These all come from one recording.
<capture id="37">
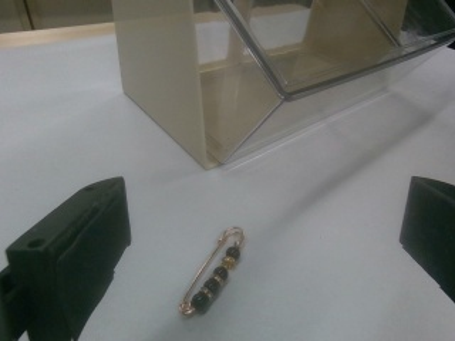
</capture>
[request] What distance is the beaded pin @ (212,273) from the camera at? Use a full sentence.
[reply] From the look of it, the beaded pin @ (212,273) is 15.8 cm from the camera.
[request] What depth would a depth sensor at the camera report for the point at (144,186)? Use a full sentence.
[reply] The point at (144,186) has a depth from the camera of 19.9 cm.
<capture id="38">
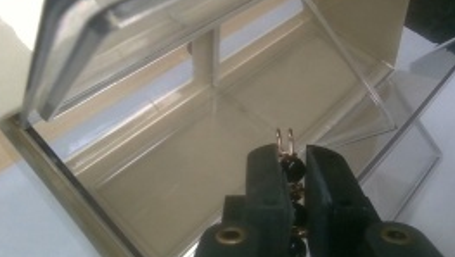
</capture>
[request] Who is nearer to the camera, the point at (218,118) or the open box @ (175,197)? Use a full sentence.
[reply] Between the open box @ (175,197) and the point at (218,118), the nearer to the camera turns out to be the open box @ (175,197).
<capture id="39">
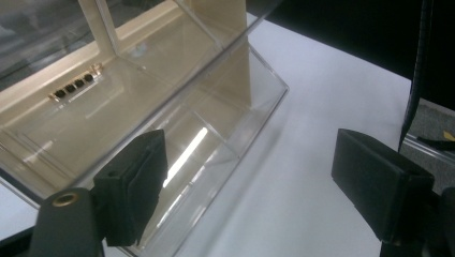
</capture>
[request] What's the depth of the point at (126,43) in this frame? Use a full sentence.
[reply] The distance between the camera and the point at (126,43) comes out to 24.7 cm.
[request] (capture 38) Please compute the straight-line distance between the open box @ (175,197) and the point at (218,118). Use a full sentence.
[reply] The straight-line distance between the open box @ (175,197) and the point at (218,118) is 6.6 cm.
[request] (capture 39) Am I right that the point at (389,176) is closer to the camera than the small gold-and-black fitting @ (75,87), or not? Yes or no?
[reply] Yes
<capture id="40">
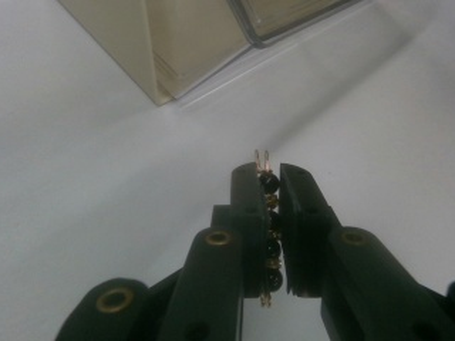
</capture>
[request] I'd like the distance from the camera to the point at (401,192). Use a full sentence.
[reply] From the viewpoint of this photo, the point at (401,192) is 19.6 cm away.
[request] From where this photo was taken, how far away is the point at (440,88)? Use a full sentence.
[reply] In camera coordinates, the point at (440,88) has a depth of 26.1 cm.
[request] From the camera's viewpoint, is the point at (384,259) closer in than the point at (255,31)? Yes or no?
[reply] Yes
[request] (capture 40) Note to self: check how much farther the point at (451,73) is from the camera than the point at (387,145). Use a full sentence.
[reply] Measured from the camera, the point at (451,73) sits behind the point at (387,145) by 6.3 cm.
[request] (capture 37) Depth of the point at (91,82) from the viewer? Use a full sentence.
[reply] The range from the camera to the point at (91,82) is 28.5 cm.
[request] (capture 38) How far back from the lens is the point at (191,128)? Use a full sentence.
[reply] The point at (191,128) sits 25.6 cm from the camera.
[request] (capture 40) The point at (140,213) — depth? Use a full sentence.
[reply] The estimated depth of the point at (140,213) from the camera is 15.3 cm.
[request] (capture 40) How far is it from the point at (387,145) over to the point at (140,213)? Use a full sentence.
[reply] The point at (387,145) and the point at (140,213) sit about 17.2 cm from each other.
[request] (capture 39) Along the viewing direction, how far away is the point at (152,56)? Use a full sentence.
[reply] The camera is separated from the point at (152,56) by 24.7 cm.
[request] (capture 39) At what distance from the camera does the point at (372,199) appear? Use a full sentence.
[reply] The camera is separated from the point at (372,199) by 7.5 cm.
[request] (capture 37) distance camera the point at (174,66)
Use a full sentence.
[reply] The estimated depth of the point at (174,66) from the camera is 19.7 cm.
